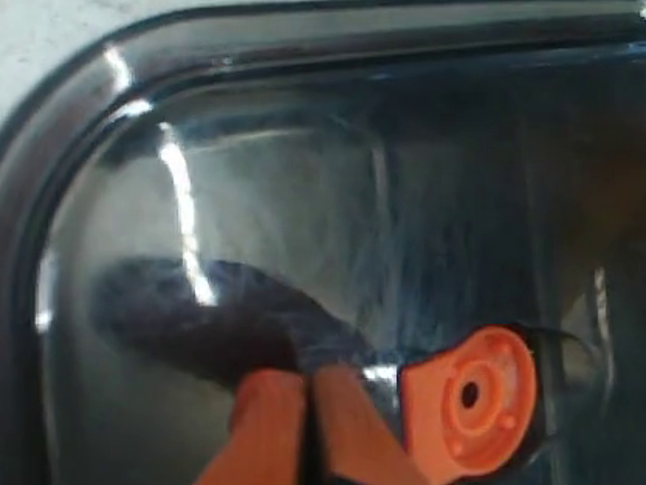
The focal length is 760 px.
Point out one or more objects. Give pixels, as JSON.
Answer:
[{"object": "steel lunch box", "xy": [194, 197]}]

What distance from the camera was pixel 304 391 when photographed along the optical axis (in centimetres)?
10.6

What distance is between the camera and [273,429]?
0.094 metres

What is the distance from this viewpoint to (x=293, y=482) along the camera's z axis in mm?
87

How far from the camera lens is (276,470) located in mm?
86

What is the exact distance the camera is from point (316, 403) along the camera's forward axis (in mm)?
102
